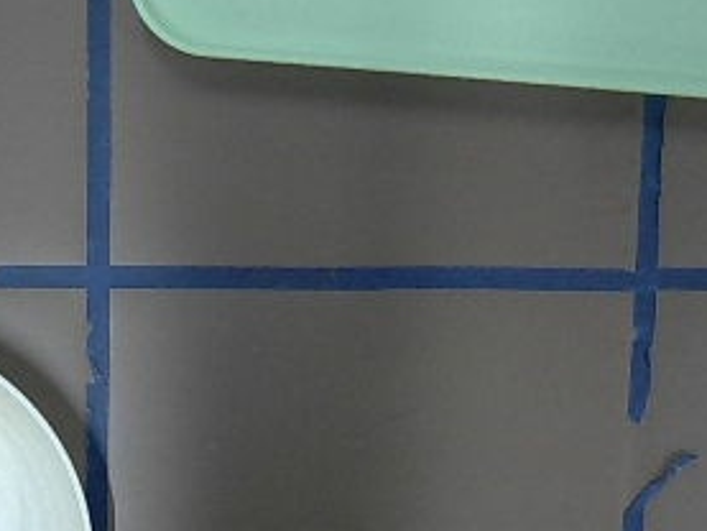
how about point 164,460, is it farther than 0.92 meters from the camera
A: Yes B: No
Answer: B
Quick check: how far is point 361,151 from point 164,460?
A: 0.05 meters B: 0.16 meters C: 0.08 meters
Answer: B
Tell me how far into the scene point 361,151 sits, measured from the camera.
A: 0.51 meters B: 0.27 meters
Answer: A
What depth would a depth sensor at the camera report for point 100,154?
A: 0.49 meters B: 0.30 meters C: 0.19 meters
Answer: A
Distance of point 409,223 from the lens?
A: 1.07 meters B: 0.51 meters
Answer: B
I'd like to know the distance between point 197,351 and point 409,223.
A: 0.10 meters B: 0.18 meters
Answer: A
How far away from the viewer does point 197,351 sit?
A: 0.23 meters B: 1.10 meters C: 0.50 meters D: 2.42 meters
Answer: C
Find the depth of point 412,473.
A: 0.91 meters B: 1.60 meters C: 0.52 meters D: 0.30 meters
Answer: C
